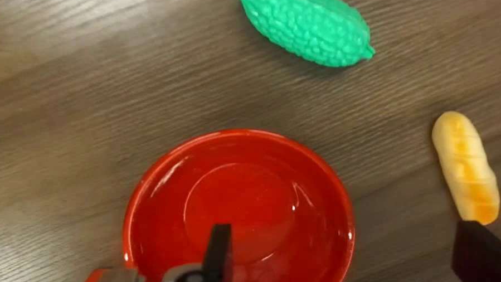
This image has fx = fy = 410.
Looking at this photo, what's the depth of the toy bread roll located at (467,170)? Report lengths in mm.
about 321 mm
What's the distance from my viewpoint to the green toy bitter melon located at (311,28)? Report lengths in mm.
about 261 mm
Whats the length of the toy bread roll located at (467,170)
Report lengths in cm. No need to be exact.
about 10 cm
